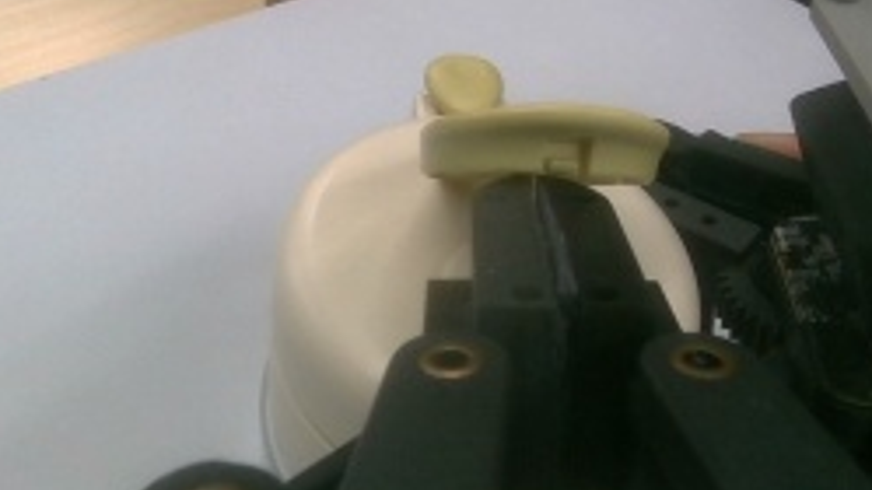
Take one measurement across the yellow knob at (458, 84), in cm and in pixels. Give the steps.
True size ≈ 1.8 cm
Opposite edges: (425, 84), (502, 84)
Size in pixels = 502 - 425 = 77 px
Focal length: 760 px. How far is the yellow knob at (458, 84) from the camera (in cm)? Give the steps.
Depth = focal length * true size / size in pixels = 760 * 1.8 / 77 = 17.8 cm
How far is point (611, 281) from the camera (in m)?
0.082
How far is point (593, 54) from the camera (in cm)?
40.1
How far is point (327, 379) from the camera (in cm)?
10.1
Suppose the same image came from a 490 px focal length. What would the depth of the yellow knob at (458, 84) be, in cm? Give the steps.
Depth = focal length * true size / size in pixels = 490 * 1.8 / 77 = 11.5 cm
